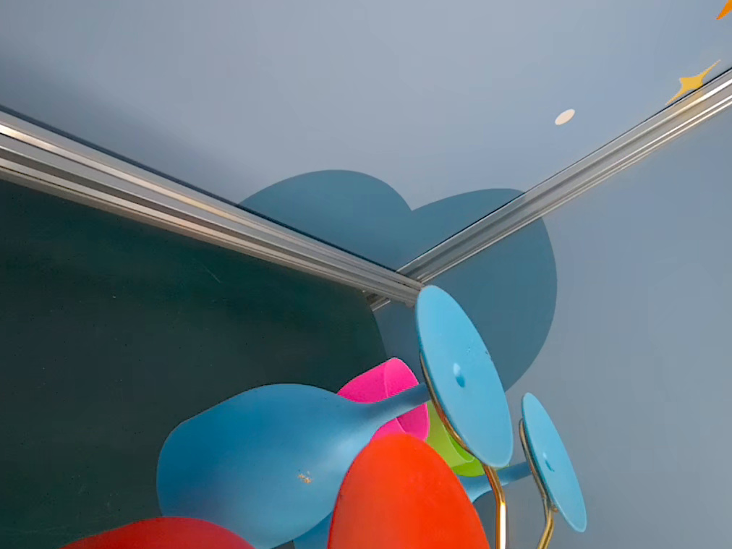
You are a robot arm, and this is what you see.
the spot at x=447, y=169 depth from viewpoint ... 27 in
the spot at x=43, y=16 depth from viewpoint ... 13 in
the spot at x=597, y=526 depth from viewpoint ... 28 in
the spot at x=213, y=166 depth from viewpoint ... 20 in
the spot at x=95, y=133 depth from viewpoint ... 16 in
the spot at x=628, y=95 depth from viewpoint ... 27 in
